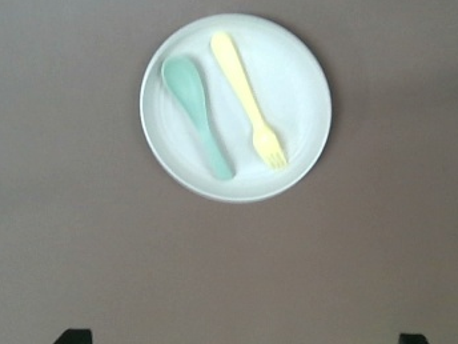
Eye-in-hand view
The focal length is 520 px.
width of the plate at (288, 79) ... 19.8 centimetres
